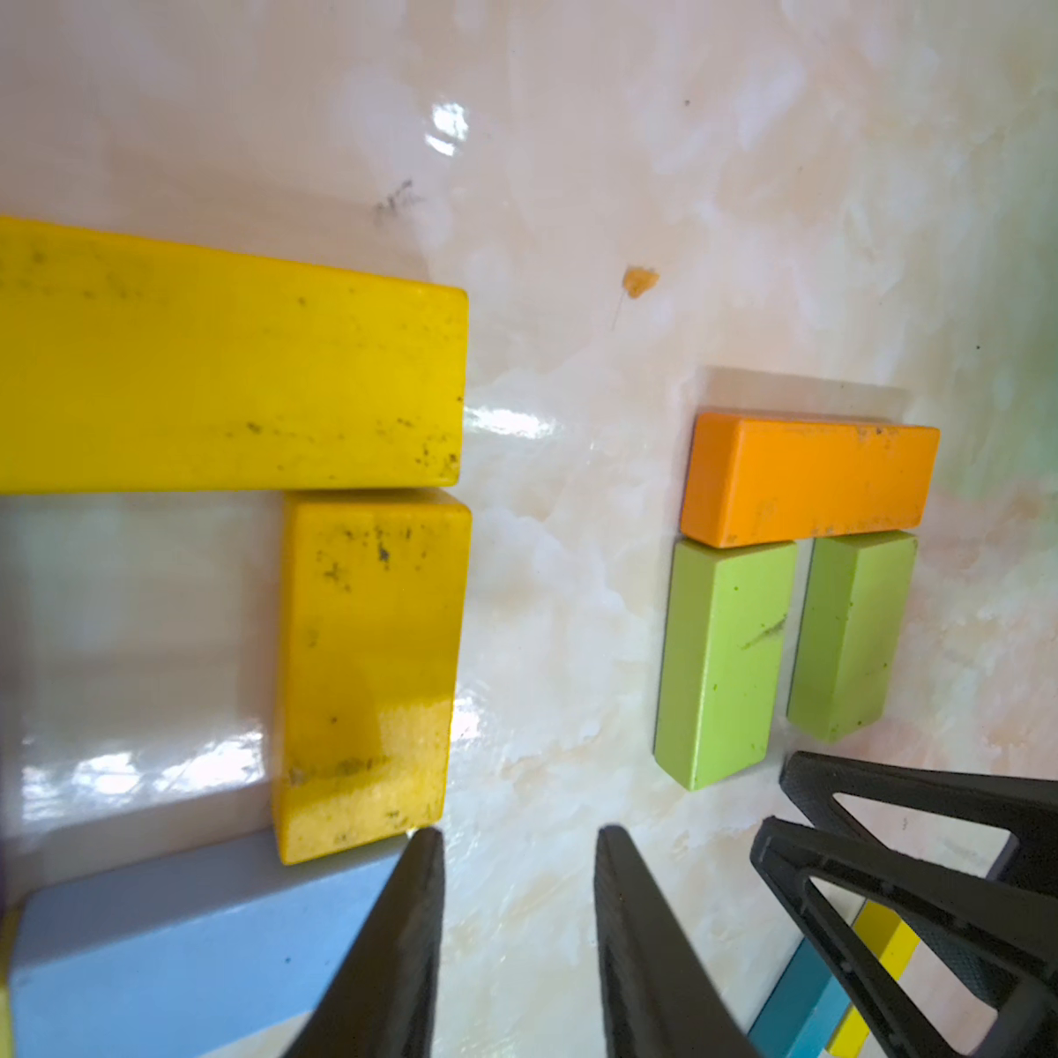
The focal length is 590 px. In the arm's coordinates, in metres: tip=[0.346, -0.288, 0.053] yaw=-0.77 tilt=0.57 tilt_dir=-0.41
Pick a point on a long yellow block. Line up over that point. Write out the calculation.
Long yellow block: pixel (74, 368)
Spot straight below the gripper: (465, 769)
Gap right in the image: about -0.049 m
Gap up in the image: about 0.072 m
Image right, in the arm's axes = (cos(yaw), sin(yaw)) = (cos(-0.77), sin(-0.77)) = (0.718, -0.696)
Image up, in the arm's axes = (-sin(yaw), cos(yaw)) = (0.696, 0.718)
Move = gap right * image right + gap up * image up = -0.049 * (0.718, -0.696) + 0.072 * (0.696, 0.718) = (0.015, 0.086) m
Goal = tip + move = (0.346, -0.288) + (0.015, 0.086) = (0.361, -0.202) m
Distance to move = sqrt(0.015^2 + 0.086^2) = 0.087 m
Already lined up (within 0.02 m)? 0.087 >= 0.02, so no
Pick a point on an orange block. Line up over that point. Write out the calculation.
Orange block: pixel (807, 476)
Spot straight below the gripper: (465, 769)
Gap right in the image: about 0.093 m
Gap up in the image: about 0.044 m
Image right, in the arm's axes = (cos(yaw), sin(yaw)) = (cos(-0.77), sin(-0.77)) = (0.718, -0.696)
Image up, in the arm's axes = (-sin(yaw), cos(yaw)) = (0.696, 0.718)
Move = gap right * image right + gap up * image up = 0.093 * (0.718, -0.696) + 0.044 * (0.696, 0.718) = (0.097, -0.033) m
Goal = tip + move = (0.346, -0.288) + (0.097, -0.033) = (0.443, -0.321) m
Distance to move = sqrt(0.097^2 + (-0.033)^2) = 0.102 m
Already lined up (within 0.02 m)? 0.102 >= 0.02, so no
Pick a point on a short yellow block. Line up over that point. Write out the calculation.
Short yellow block: pixel (368, 679)
Spot straight below the gripper: (465, 769)
Gap right in the image: about -0.017 m
Gap up in the image: about 0.024 m
Image right, in the arm's axes = (cos(yaw), sin(yaw)) = (cos(-0.77), sin(-0.77)) = (0.718, -0.696)
Image up, in the arm's axes = (-sin(yaw), cos(yaw)) = (0.696, 0.718)
Move = gap right * image right + gap up * image up = -0.017 * (0.718, -0.696) + 0.024 * (0.696, 0.718) = (0.004, 0.029) m
Goal = tip + move = (0.346, -0.288) + (0.004, 0.029) = (0.350, -0.259) m
Distance to move = sqrt(0.004^2 + 0.029^2) = 0.029 m
Already lined up (within 0.02 m)? 0.029 >= 0.02, so no
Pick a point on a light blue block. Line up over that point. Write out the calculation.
Light blue block: pixel (182, 943)
Spot straight below the gripper: (465, 769)
Gap right in the image: about -0.050 m
Gap up in the image: about -0.012 m
Image right, in the arm's axes = (cos(yaw), sin(yaw)) = (cos(-0.77), sin(-0.77)) = (0.718, -0.696)
Image up, in the arm's axes = (-sin(yaw), cos(yaw)) = (0.696, 0.718)
Move = gap right * image right + gap up * image up = -0.050 * (0.718, -0.696) + (-0.012) * (0.696, 0.718) = (-0.044, 0.026) m
Goal = tip + move = (0.346, -0.288) + (-0.044, 0.026) = (0.302, -0.262) m
Distance to move = sqrt((-0.044)^2 + 0.026^2) = 0.051 m
Already lined up (within 0.02 m)? 0.051 >= 0.02, so no
